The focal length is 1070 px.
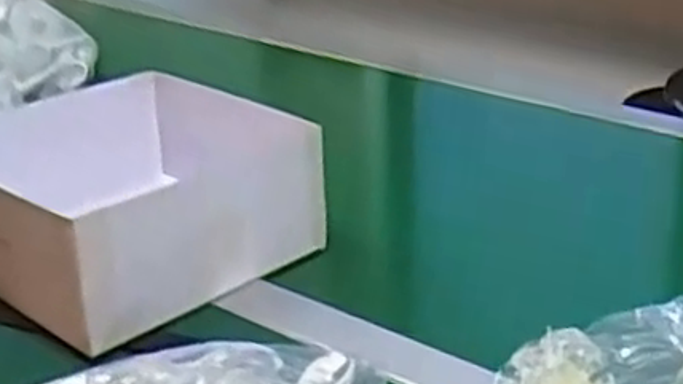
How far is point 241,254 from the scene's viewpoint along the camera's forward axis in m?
0.717

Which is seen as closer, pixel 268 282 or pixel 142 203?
pixel 142 203

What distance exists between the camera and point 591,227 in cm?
119.7

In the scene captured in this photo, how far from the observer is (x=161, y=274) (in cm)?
67.3

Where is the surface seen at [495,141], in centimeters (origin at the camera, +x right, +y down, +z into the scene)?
(18.0, -6.0, 124.4)

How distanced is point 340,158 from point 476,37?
501 millimetres

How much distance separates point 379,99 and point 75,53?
1378mm

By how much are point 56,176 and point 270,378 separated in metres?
0.312

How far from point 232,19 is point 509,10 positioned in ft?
2.284

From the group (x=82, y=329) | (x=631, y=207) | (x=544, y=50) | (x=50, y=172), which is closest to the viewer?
(x=82, y=329)

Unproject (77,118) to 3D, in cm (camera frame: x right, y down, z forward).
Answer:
(-19.6, -5.5, 81.0)

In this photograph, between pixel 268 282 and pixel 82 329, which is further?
pixel 268 282

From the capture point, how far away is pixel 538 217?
1.251 metres

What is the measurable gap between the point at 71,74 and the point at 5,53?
0.094 meters

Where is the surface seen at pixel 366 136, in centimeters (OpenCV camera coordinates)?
(5.5, -12.3, 235.9)

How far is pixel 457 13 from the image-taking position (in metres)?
2.524

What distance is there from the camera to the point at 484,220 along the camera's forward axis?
51.14 inches

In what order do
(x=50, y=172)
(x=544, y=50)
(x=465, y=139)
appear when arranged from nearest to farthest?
(x=50, y=172), (x=465, y=139), (x=544, y=50)

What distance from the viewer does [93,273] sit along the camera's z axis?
633mm

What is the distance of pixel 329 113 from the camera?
2231 mm

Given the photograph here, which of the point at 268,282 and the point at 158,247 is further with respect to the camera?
the point at 268,282

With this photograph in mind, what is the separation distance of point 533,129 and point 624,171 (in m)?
0.118

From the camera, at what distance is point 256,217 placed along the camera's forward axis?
714 millimetres
